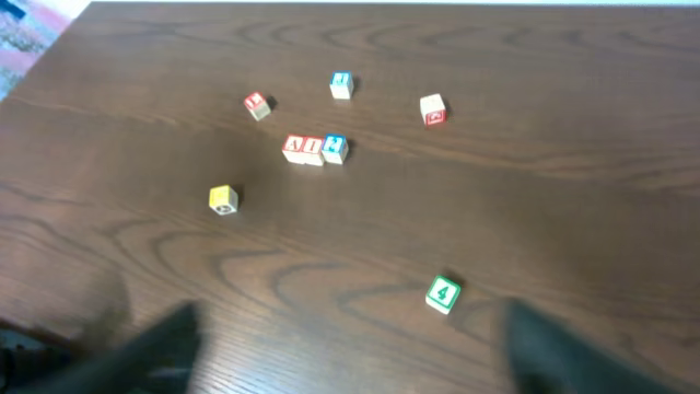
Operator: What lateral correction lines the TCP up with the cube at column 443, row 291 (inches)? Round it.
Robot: 4 inches to the right.
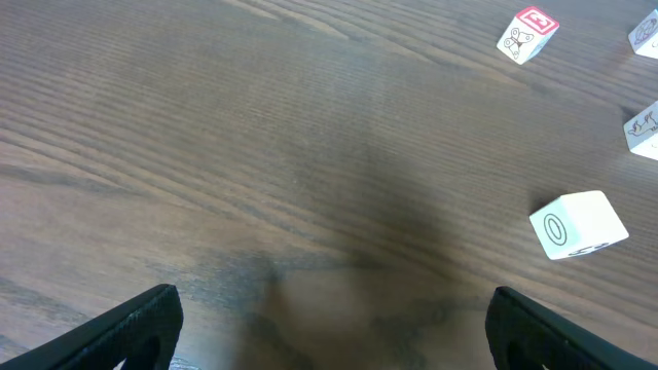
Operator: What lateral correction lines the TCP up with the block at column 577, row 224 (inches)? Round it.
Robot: 5 inches to the right.
